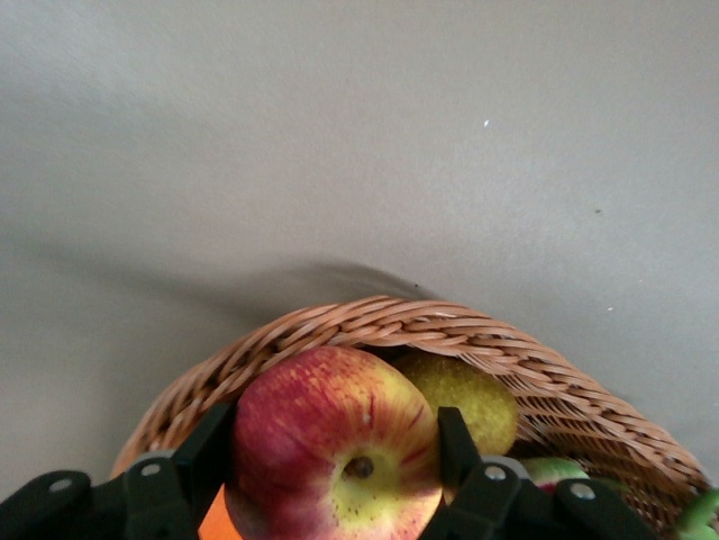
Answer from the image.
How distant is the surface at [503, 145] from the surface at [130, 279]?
8.1 inches
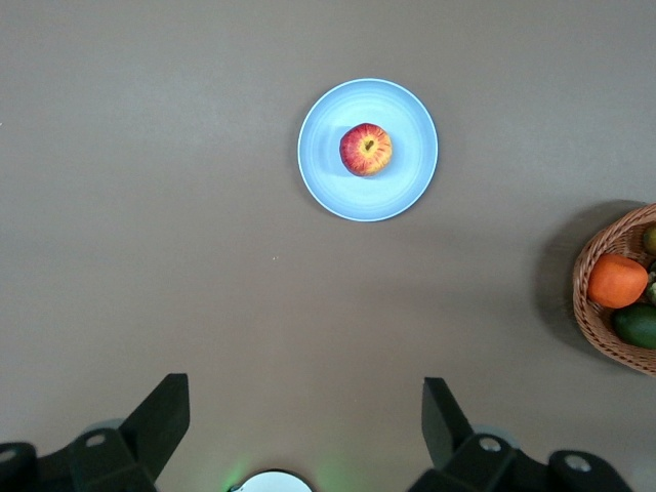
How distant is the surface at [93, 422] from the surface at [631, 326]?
35.1 inches
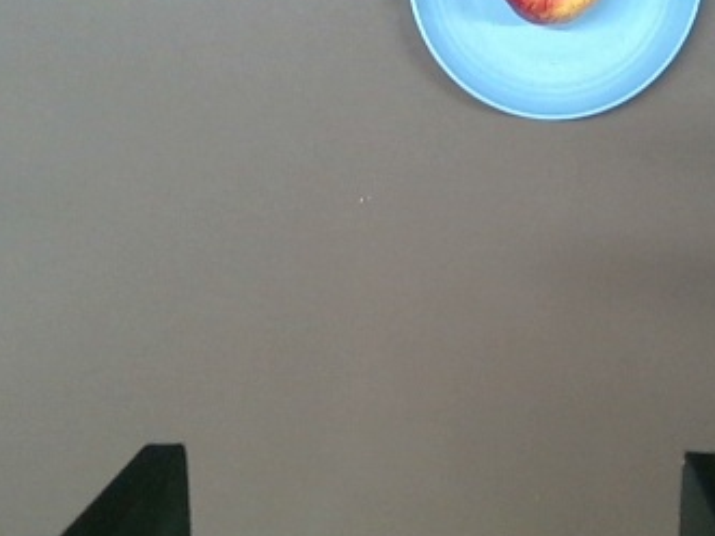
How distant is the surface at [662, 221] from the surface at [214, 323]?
13.8 inches
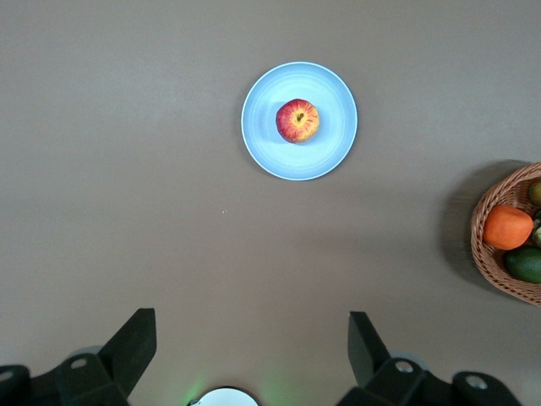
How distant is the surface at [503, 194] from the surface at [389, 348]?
14.7 inches
